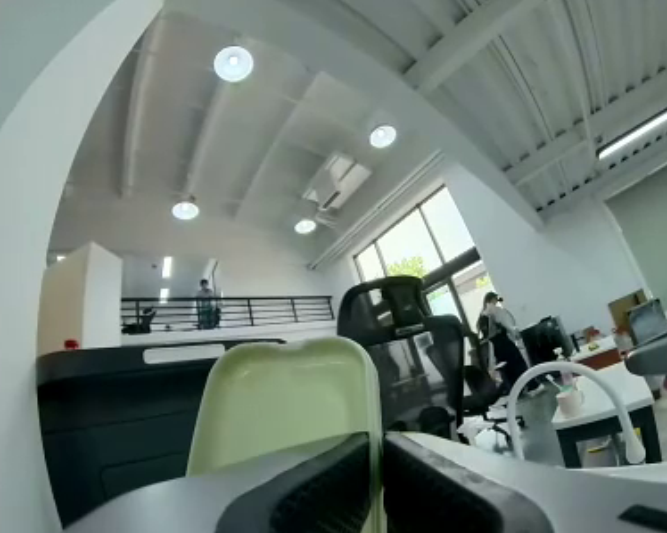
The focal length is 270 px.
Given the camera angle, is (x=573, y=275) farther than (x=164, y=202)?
No

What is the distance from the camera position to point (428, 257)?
5986 mm

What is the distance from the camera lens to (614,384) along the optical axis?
749 millimetres

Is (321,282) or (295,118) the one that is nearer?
(295,118)

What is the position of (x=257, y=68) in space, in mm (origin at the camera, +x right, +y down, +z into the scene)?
(-1330, -3330, 4113)

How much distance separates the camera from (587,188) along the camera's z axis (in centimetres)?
329.6

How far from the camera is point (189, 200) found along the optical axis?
206.80 inches

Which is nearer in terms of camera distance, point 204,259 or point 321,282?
point 204,259

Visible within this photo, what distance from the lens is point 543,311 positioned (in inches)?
146.86

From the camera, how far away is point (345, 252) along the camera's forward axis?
767.3cm

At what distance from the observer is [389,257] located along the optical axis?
686.9 cm

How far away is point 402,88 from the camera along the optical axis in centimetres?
147.5

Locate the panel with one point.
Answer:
(282, 396)

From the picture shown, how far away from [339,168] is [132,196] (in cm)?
470.5

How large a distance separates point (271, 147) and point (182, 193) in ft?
8.23

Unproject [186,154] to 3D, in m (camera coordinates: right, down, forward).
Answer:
(-3.181, -2.459, 5.498)

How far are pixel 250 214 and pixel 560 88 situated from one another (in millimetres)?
6849

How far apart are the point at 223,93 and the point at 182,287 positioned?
12.893 feet
